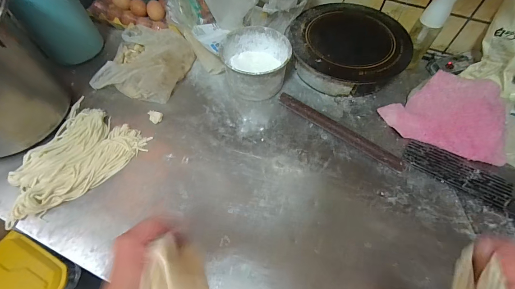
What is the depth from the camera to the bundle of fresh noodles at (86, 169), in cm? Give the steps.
Edges: (110, 122), (4, 227)
True span across the view ≈ 30.9 cm
Span in pixels = √((110 − 4)² + (227 − 122)²) = 149 px
Focal length ≈ 250 px
Distance from the camera = focal length × true span ÷ span in pixels = 250 × 30.9 ÷ 149 = 51.8 cm
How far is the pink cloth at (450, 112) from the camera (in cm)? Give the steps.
Edges: (377, 109), (504, 135)
True span across the view ≈ 27.6 cm
Span in pixels = √((504 − 377)² + (135 − 109)²) = 130 px
Distance from the camera = focal length × true span ÷ span in pixels = 250 × 27.6 ÷ 130 = 53.1 cm
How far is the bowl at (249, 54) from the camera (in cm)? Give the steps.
Edges: (256, 25), (256, 101)
True span across the view ≈ 17.6 cm
Span in pixels = 101 − 25 = 76 px
Distance from the camera = focal length × true span ÷ span in pixels = 250 × 17.6 ÷ 76 = 57.9 cm
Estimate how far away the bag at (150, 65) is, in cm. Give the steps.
Edges: (170, 29), (126, 95)
True span across the view ≈ 19.6 cm
Span in pixels = √((170 − 126)² + (95 − 29)²) = 79 px
Distance from the camera = focal length × true span ÷ span in pixels = 250 × 19.6 ÷ 79 = 62.0 cm
